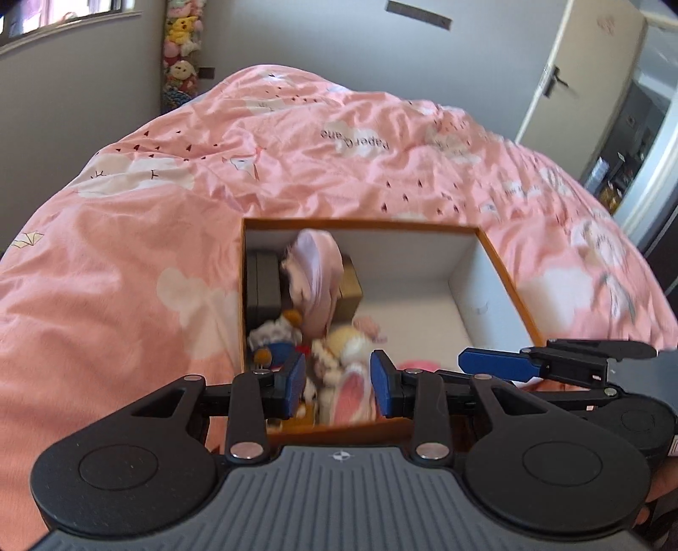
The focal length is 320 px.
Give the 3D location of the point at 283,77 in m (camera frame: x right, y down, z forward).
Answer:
(-0.220, -0.801, 1.033)

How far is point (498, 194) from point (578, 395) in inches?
29.05

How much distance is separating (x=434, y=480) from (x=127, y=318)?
0.260 m

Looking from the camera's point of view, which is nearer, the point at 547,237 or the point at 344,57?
the point at 547,237

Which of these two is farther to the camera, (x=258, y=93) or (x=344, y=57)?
(x=344, y=57)

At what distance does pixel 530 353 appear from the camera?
172 mm

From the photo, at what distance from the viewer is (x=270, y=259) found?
13.35 inches

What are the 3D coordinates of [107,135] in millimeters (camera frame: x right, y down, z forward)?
(-1326, -844, 1294)

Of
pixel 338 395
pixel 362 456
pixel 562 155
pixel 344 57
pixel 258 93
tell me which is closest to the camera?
pixel 362 456

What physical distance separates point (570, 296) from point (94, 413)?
0.550 m

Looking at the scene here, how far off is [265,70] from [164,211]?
40.73 inches

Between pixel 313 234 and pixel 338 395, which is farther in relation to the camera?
pixel 313 234

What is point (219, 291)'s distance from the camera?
1.142 feet

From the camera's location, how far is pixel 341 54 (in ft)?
5.570

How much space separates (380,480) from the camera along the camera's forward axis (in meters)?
0.052

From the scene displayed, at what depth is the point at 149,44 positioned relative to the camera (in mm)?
1286

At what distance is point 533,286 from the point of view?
1.380ft

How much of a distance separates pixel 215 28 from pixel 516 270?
2327 millimetres

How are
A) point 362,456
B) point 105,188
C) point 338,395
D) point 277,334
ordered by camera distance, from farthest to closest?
point 105,188 → point 277,334 → point 338,395 → point 362,456

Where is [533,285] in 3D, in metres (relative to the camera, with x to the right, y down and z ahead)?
(0.299, 0.003, 0.423)

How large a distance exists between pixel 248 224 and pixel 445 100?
2.132m

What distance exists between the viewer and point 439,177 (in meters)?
0.696

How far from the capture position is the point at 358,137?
71.3 centimetres
